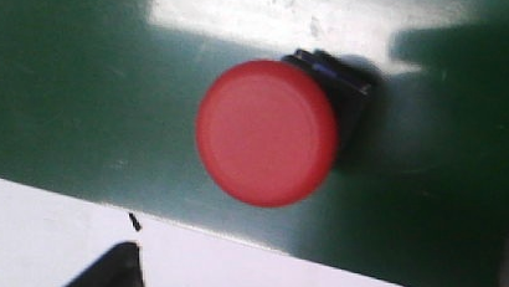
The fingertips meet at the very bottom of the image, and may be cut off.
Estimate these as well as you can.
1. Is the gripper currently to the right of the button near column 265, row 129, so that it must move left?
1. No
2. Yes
2
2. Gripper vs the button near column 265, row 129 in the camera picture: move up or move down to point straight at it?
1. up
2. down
1
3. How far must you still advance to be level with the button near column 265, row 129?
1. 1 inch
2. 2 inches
2
